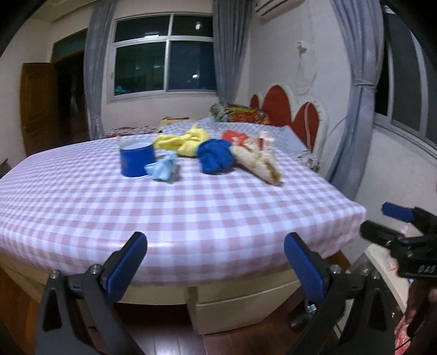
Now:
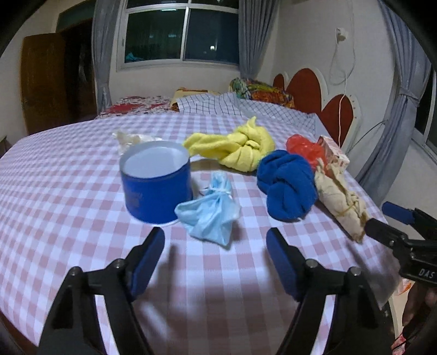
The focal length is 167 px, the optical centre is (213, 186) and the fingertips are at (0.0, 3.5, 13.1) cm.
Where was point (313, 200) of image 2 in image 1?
[226, 159]
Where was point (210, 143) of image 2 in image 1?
[168, 139]
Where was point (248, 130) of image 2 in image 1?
[191, 132]
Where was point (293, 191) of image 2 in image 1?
[213, 155]
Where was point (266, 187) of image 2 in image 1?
[202, 160]
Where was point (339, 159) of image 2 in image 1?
[264, 140]
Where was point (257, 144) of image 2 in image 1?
[197, 138]
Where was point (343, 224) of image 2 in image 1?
[258, 174]
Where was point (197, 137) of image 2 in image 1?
[160, 137]
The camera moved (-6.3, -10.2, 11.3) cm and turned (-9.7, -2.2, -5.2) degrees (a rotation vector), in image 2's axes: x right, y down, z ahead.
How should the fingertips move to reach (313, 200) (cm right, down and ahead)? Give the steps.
In image 1: (226, 159)
Lens distortion: too large to triangulate
Depth ~ 16.0 cm
Right of the camera ~ 11.1 cm
Down from the camera ~ 1.5 cm
From the fingertips = (right, down, depth) - fingertips = (11.1, 1.5, 16.0) - (0.0, 3.5, 13.1) = (11.1, -2.0, 2.9) cm
Would the fingertips close on that exact spot? no
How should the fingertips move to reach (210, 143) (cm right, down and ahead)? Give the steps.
In image 1: (168, 139)
Lens distortion: too large to triangulate
Depth ~ 19.4 cm
Right of the camera ~ -0.4 cm
Down from the camera ~ -5.2 cm
From the fingertips = (right, down, depth) - fingertips = (-0.4, -5.2, 19.4) - (0.0, 3.5, 13.1) = (-0.4, -8.7, 6.3) cm
Would the fingertips close on that exact spot? no
